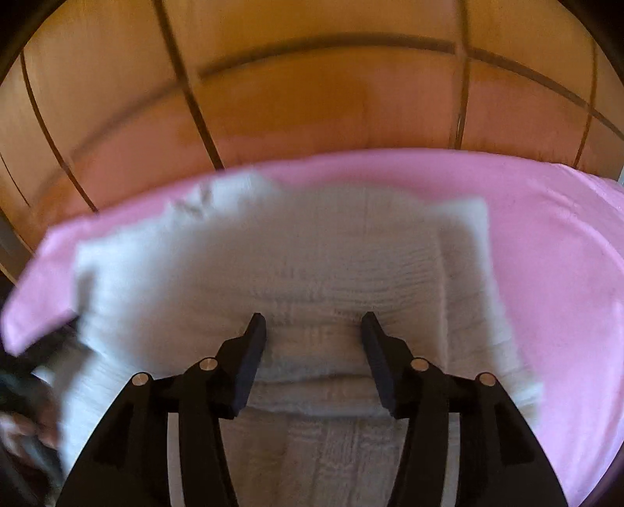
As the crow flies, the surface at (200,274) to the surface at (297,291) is 7.9 centimeters.
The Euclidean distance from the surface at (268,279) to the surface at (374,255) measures 6.9 centimeters.
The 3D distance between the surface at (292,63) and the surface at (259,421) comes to 34.6 centimeters.
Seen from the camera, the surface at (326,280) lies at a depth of 14.4 centimeters.
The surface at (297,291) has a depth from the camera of 14.3 centimeters.
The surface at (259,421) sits 10.0 centimeters from the camera.
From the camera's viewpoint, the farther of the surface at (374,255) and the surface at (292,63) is the surface at (292,63).
